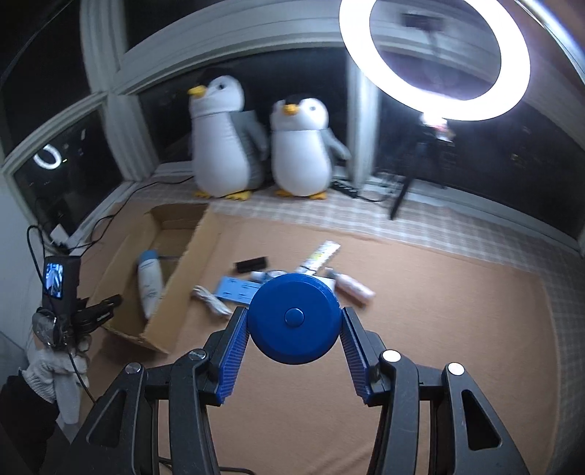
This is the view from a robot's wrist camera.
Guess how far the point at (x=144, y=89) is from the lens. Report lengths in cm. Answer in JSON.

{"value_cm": 43.6}

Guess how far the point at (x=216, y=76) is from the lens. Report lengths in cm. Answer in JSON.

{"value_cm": 33.0}

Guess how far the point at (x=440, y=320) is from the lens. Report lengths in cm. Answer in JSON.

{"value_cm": 26.5}

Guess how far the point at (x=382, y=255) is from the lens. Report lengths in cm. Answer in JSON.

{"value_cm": 35.1}

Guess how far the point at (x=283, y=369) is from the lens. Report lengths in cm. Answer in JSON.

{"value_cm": 25.0}

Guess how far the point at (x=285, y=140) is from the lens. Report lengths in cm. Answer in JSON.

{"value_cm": 38.5}

